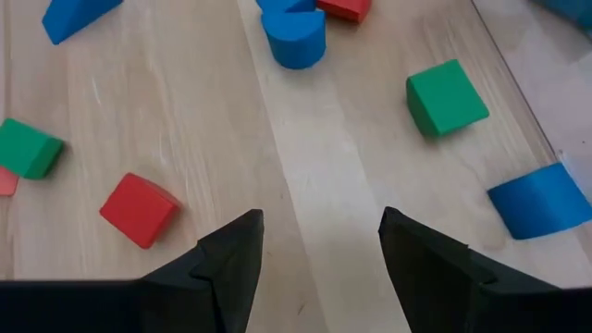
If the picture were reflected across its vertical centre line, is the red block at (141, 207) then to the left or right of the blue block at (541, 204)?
Right
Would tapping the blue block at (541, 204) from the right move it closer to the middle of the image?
Yes
